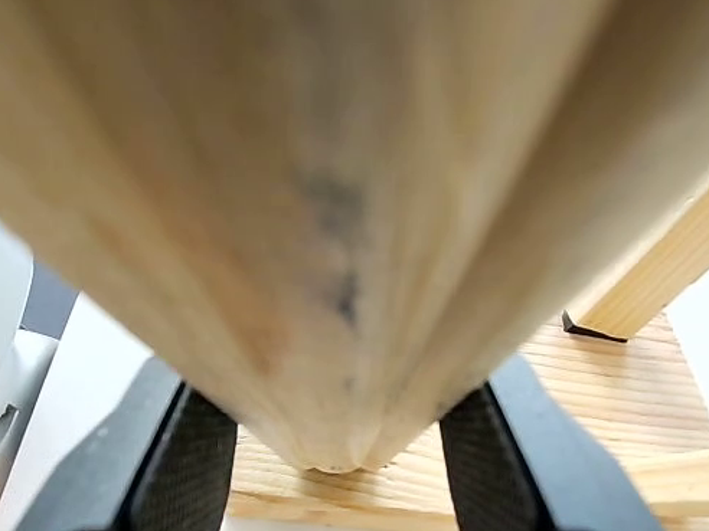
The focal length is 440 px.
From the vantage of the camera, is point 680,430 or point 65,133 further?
point 680,430

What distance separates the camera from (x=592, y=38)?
30 millimetres

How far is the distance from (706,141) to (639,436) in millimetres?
205

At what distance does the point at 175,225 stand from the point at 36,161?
0.036ft

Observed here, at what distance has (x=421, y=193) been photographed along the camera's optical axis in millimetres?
38

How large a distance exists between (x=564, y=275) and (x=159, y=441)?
0.189ft

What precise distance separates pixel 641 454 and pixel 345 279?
20.8 cm

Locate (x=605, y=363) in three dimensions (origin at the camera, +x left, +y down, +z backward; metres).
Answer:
(-0.127, 0.049, -0.216)

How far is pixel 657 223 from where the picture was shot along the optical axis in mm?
43

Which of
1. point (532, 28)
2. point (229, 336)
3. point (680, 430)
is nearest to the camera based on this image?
point (532, 28)

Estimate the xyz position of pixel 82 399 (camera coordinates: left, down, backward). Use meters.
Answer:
(0.128, 0.063, -0.202)

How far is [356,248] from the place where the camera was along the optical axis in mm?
42

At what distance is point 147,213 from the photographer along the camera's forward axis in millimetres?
39

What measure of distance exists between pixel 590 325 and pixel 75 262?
23.4 centimetres

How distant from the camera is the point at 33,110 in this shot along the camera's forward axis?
0.03 metres

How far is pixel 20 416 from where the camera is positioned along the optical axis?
19.3cm

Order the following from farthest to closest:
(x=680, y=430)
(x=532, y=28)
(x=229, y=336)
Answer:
(x=680, y=430)
(x=229, y=336)
(x=532, y=28)

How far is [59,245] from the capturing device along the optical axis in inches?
1.66

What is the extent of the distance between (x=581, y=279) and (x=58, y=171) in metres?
0.05

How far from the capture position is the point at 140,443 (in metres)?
0.06

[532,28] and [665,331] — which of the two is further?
[665,331]

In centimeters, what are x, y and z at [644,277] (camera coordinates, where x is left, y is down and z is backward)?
(-13.2, 0.5, -19.9)

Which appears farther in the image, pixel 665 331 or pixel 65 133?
pixel 665 331
